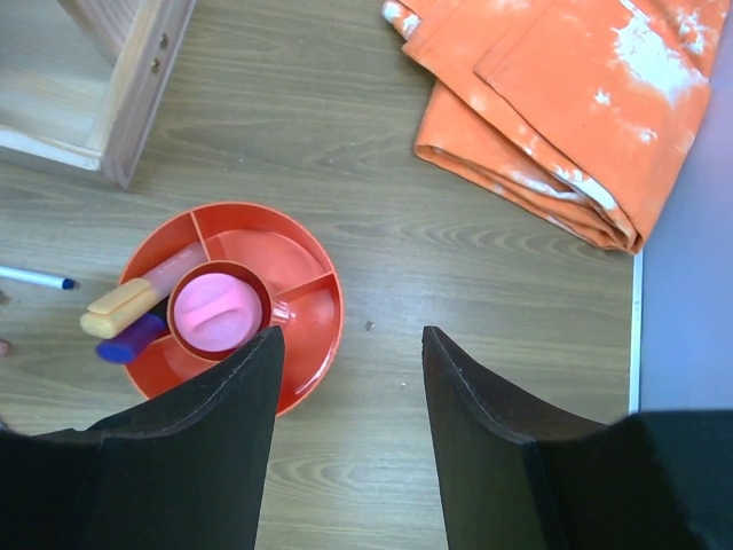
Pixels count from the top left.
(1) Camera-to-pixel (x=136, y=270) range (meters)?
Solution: 0.301 m
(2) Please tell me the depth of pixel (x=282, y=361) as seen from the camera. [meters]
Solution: 0.149 m
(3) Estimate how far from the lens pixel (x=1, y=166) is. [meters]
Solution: 0.384 m
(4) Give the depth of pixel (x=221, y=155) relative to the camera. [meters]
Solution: 0.403 m
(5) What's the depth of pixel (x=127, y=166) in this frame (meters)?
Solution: 0.381 m
